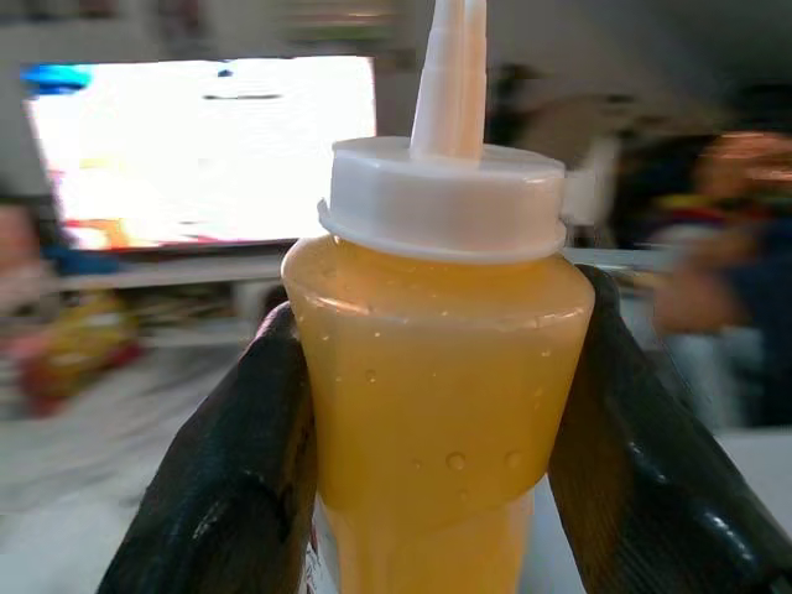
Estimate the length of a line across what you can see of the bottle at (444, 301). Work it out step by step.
Real size ≈ 4.0 cm
Edges: (299, 325), (584, 279)
Size in pixels = √((584 − 299)² + (325 − 279)²) = 289 px
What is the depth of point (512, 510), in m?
0.078
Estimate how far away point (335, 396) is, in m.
0.067
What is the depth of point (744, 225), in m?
0.932
